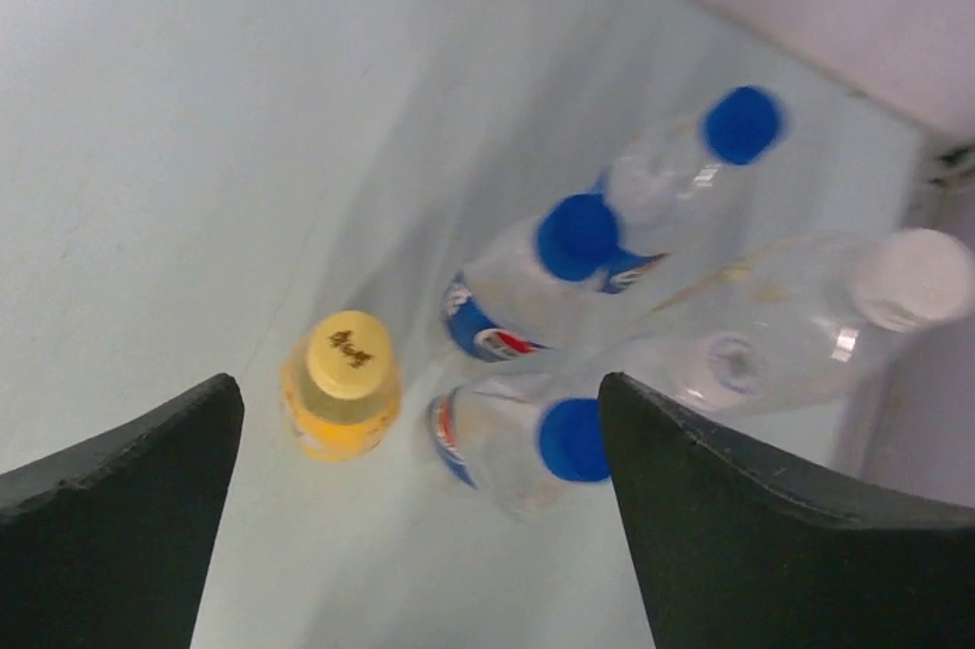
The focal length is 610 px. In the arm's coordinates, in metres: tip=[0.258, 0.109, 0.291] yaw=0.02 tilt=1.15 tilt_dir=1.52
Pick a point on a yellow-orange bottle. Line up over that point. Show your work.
Yellow-orange bottle: at (342, 384)
Where the gripper would land: (379, 426)
Offset right in the picture ≈ -0.018 m
Offset up in the picture ≈ 0.010 m
Picture right, in the arm's axes = (cos(yaw), sin(yaw)) = (cos(0.02), sin(0.02)) = (1.000, 0.020)
Picture up, in the arm's axes = (-sin(yaw), cos(yaw)) = (-0.020, 1.000)
Move = offset right * picture right + offset up * picture up = -0.018 * (1.000, 0.020) + 0.010 * (-0.020, 1.000) = (-0.018, 0.010) m
Goal = tip + move = (0.258, 0.109) + (-0.018, 0.010) = (0.240, 0.119) m
Distance to move = sqrt((-0.018)^2 + 0.010^2) = 0.021 m
Lined up before the move (within 0.02 m)? 0.021 >= 0.02, so no
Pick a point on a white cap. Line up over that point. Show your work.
White cap: at (915, 282)
Where the gripper would land: (379, 426)
Offset right in the picture ≈ 0.215 m
Offset up in the picture ≈ 0.053 m
Picture right, in the arm's axes = (cos(yaw), sin(yaw)) = (cos(0.02), sin(0.02)) = (1.000, 0.020)
Picture up, in the arm's axes = (-sin(yaw), cos(yaw)) = (-0.020, 1.000)
Move = offset right * picture right + offset up * picture up = 0.215 * (1.000, 0.020) + 0.053 * (-0.020, 1.000) = (0.214, 0.057) m
Goal = tip + move = (0.258, 0.109) + (0.214, 0.057) = (0.472, 0.166) m
Distance to move = sqrt(0.214^2 + 0.057^2) = 0.221 m
Lined up before the move (within 0.02 m)? 0.221 >= 0.02, so no
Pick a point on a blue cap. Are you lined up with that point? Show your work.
Blue cap: at (745, 119)
Where the gripper would land: (379, 426)
Offset right in the picture ≈ 0.150 m
Offset up in the picture ≈ 0.124 m
Picture right, in the arm's axes = (cos(yaw), sin(yaw)) = (cos(0.02), sin(0.02)) = (1.000, 0.020)
Picture up, in the arm's axes = (-sin(yaw), cos(yaw)) = (-0.020, 1.000)
Move = offset right * picture right + offset up * picture up = 0.150 * (1.000, 0.020) + 0.124 * (-0.020, 1.000) = (0.148, 0.127) m
Goal = tip + move = (0.258, 0.109) + (0.148, 0.127) = (0.406, 0.236) m
Distance to move = sqrt(0.148^2 + 0.127^2) = 0.195 m
Lined up (within 0.02 m)? 0.195 >= 0.02, so no
